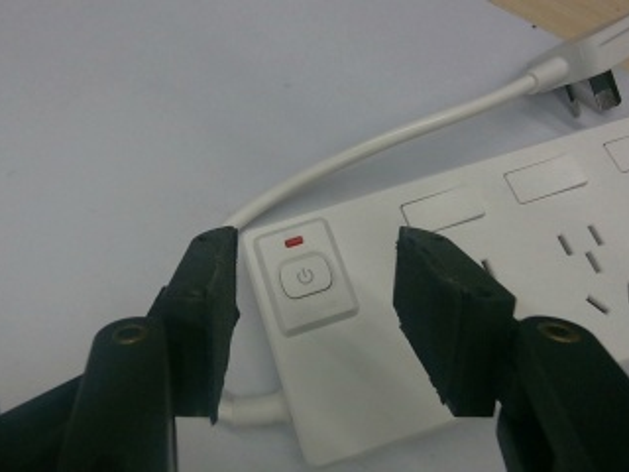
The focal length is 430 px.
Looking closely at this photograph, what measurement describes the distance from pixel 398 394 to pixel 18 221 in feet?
0.587

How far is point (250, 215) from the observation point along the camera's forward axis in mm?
180

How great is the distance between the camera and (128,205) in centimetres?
19.0

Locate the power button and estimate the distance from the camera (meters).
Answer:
(309,276), 0.155 meters

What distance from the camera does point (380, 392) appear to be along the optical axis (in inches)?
5.69

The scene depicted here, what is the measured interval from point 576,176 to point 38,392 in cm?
22.8

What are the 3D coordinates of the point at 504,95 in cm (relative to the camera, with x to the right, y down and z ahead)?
(8.0, -6.0, 18.8)

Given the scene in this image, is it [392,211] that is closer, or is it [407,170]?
[392,211]

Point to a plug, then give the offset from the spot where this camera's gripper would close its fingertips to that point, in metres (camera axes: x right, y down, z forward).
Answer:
[596, 59], offset (0.116, -0.079, 0.072)

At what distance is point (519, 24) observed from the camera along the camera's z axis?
23.4cm

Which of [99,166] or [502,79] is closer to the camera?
[99,166]

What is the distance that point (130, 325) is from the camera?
0.069 metres

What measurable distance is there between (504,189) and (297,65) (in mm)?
118

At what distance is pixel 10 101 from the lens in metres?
0.207

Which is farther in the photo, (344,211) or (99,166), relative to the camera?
(99,166)

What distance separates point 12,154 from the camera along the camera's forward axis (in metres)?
0.197

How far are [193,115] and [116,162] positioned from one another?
0.044 metres

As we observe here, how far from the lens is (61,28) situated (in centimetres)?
22.5

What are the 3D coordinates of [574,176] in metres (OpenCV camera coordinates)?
(0.100, -0.023, 0.174)

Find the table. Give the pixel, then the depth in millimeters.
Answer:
[10,118], 204 millimeters
